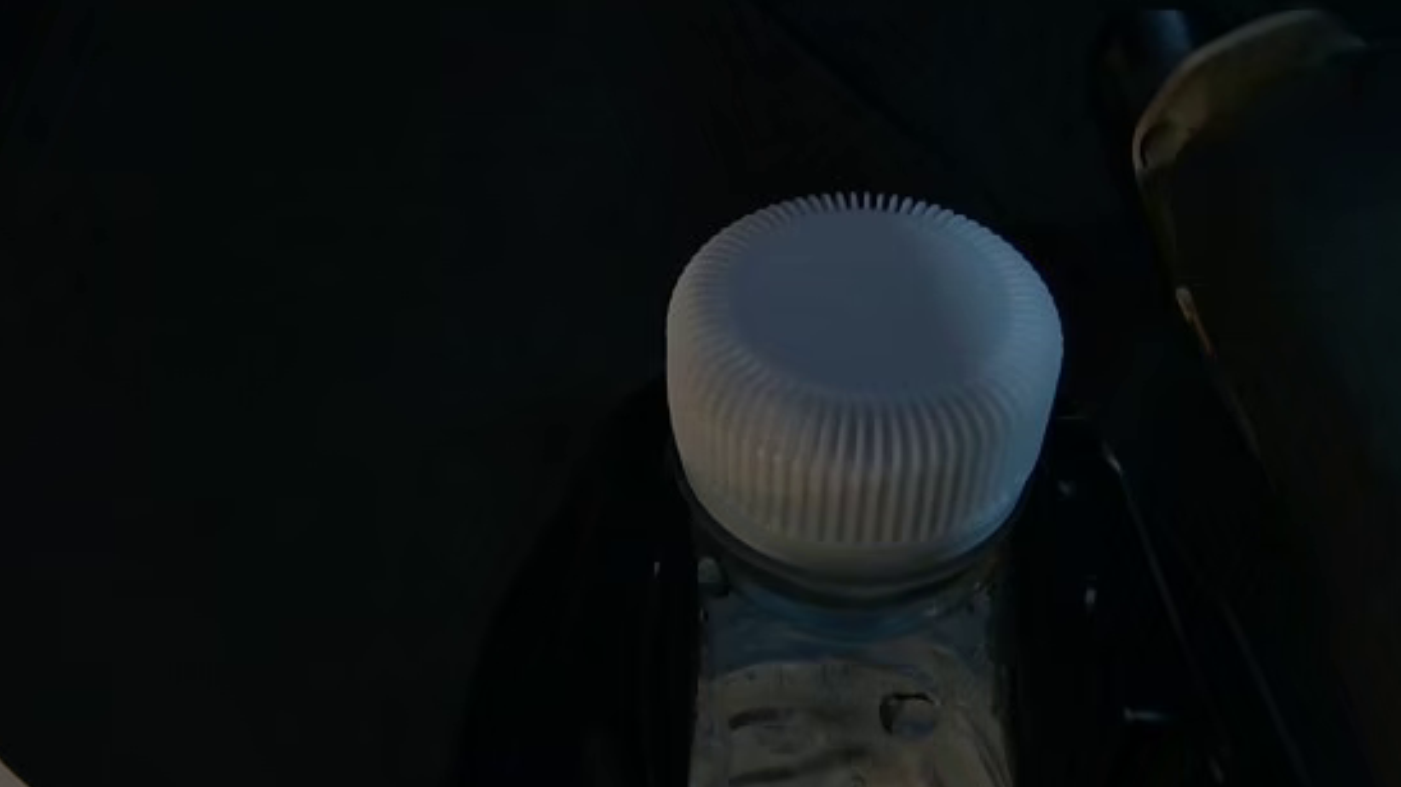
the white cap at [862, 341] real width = 27 mm
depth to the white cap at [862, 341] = 72 mm
